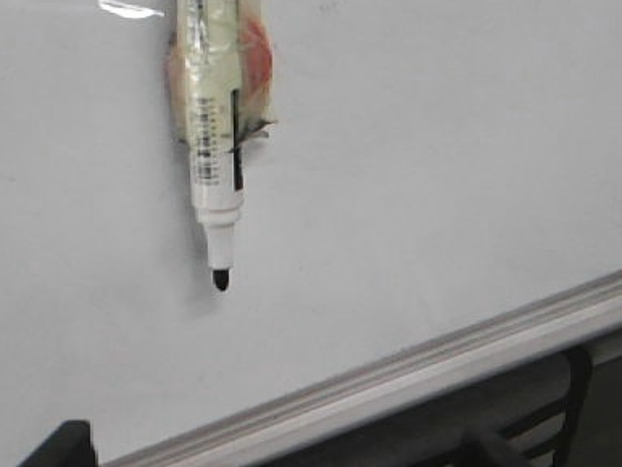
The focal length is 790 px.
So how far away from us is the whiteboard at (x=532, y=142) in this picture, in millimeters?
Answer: 267 millimeters
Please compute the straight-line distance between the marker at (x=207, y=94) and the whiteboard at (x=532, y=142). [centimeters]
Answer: 11.4 centimeters
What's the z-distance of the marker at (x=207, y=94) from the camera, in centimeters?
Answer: 21.5 centimeters
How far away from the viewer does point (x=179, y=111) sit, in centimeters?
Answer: 22.3 centimeters
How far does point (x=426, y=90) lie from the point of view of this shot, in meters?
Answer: 0.254 meters
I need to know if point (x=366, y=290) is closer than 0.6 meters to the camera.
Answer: yes
